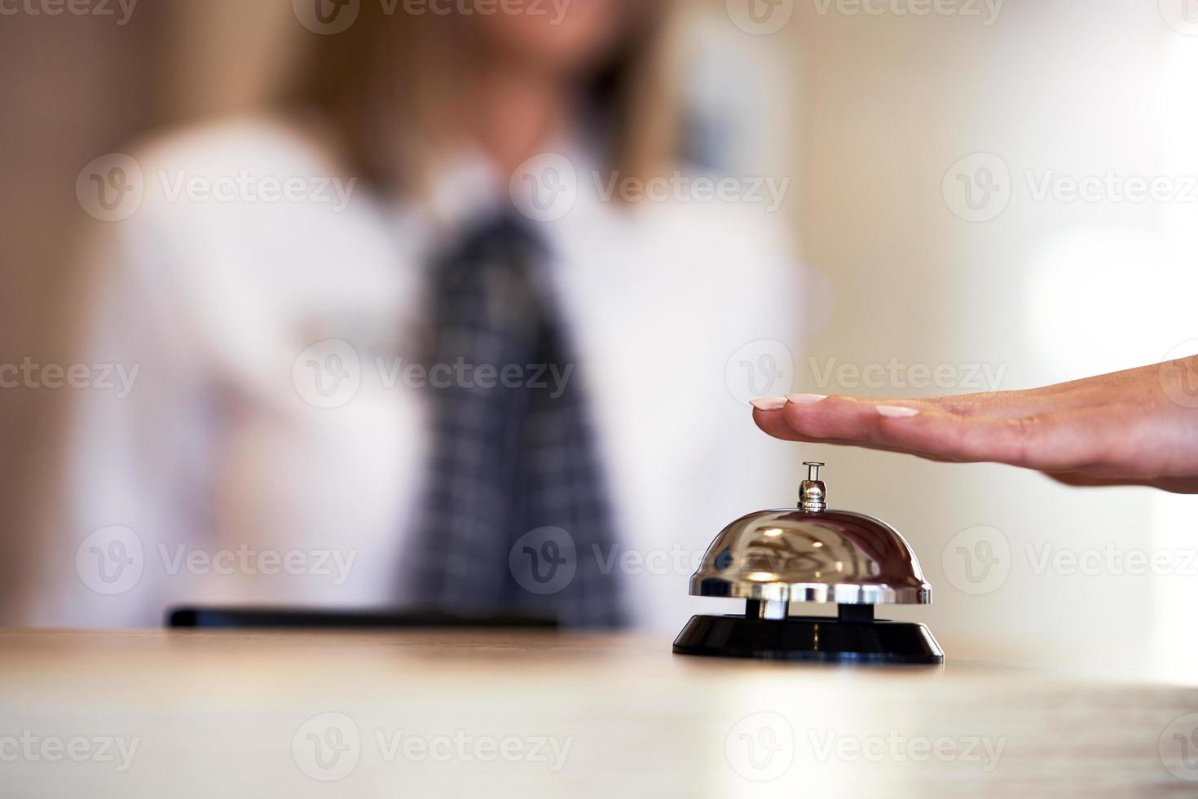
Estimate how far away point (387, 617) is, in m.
1.42
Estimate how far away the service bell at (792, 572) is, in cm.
88.5
